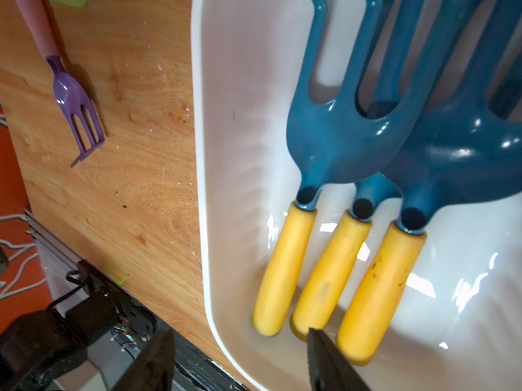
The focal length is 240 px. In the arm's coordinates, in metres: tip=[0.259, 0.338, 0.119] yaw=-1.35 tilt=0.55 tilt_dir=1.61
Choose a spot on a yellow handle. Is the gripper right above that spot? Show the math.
Yellow handle: at (279, 281)
Where the gripper would land: (319, 237)
Offset right in the picture ≈ -0.018 m
Offset up in the picture ≈ -0.027 m
Picture right, in the arm's axes = (cos(yaw), sin(yaw)) = (cos(-1.35), sin(-1.35)) = (0.219, -0.976)
Picture up, in the arm's axes = (-sin(yaw), cos(yaw)) = (0.976, 0.219)
Move = offset right * picture right + offset up * picture up = -0.018 * (0.219, -0.976) + (-0.027) * (0.976, 0.219) = (-0.030, 0.012) m
Goal = tip + move = (0.259, 0.338) + (-0.030, 0.012) = (0.229, 0.350) m
Distance to move = sqrt((-0.030)^2 + 0.012^2) = 0.032 m
Lined up (within 0.02 m)? 0.032 >= 0.02, so no
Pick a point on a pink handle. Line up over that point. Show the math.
Pink handle: at (32, 14)
Where the gripper would land: (319, 237)
Offset right in the picture ≈ -0.312 m
Offset up in the picture ≈ 0.167 m
Picture right, in the arm's axes = (cos(yaw), sin(yaw)) = (cos(-1.35), sin(-1.35)) = (0.219, -0.976)
Picture up, in the arm's axes = (-sin(yaw), cos(yaw)) = (0.976, 0.219)
Move = offset right * picture right + offset up * picture up = -0.312 * (0.219, -0.976) + 0.167 * (0.976, 0.219) = (0.095, 0.341) m
Goal = tip + move = (0.259, 0.338) + (0.095, 0.341) = (0.354, 0.679) m
Distance to move = sqrt(0.095^2 + 0.341^2) = 0.354 m
Lined up to begin with (within 0.02 m)? 0.354 >= 0.02, so no
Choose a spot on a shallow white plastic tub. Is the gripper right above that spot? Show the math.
Shallow white plastic tub: at (484, 356)
Where the gripper would land: (319, 237)
Offset right in the picture ≈ 0.105 m
Offset up in the picture ≈ -0.048 m
Picture right, in the arm's axes = (cos(yaw), sin(yaw)) = (cos(-1.35), sin(-1.35)) = (0.219, -0.976)
Picture up, in the arm's axes = (-sin(yaw), cos(yaw)) = (0.976, 0.219)
Move = offset right * picture right + offset up * picture up = 0.105 * (0.219, -0.976) + (-0.048) * (0.976, 0.219) = (-0.024, -0.113) m
Goal = tip + move = (0.259, 0.338) + (-0.024, -0.113) = (0.235, 0.225) m
Distance to move = sqrt((-0.024)^2 + (-0.113)^2) = 0.116 m
Lined up (within 0.02 m)? 0.116 >= 0.02, so no
